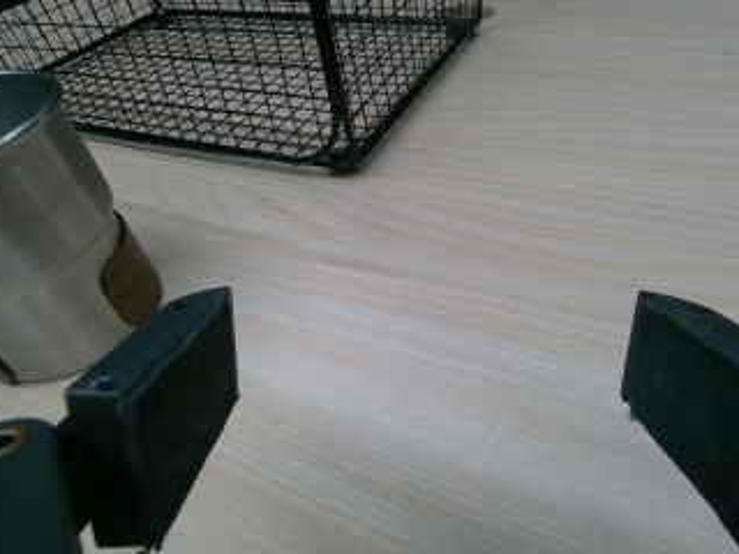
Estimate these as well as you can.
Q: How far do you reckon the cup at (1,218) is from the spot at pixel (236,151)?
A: 145 mm
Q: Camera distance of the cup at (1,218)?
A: 138 mm
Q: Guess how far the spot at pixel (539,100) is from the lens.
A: 280 mm
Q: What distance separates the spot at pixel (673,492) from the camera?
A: 127 mm
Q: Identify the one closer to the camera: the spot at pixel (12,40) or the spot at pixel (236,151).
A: the spot at pixel (236,151)
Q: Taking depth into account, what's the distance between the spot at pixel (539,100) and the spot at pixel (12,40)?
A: 516 mm
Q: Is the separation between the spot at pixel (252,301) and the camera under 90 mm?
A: no
